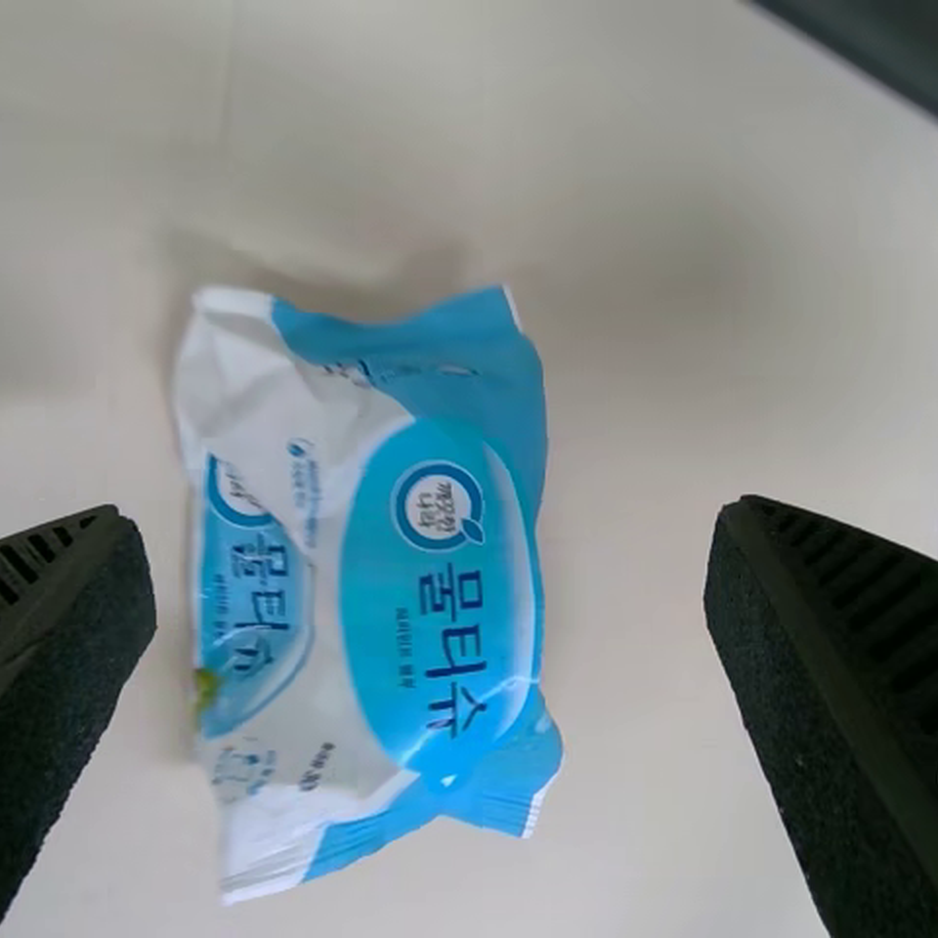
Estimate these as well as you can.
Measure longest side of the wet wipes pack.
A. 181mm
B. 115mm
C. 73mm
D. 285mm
B. 115mm
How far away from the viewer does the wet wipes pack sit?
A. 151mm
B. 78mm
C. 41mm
A. 151mm
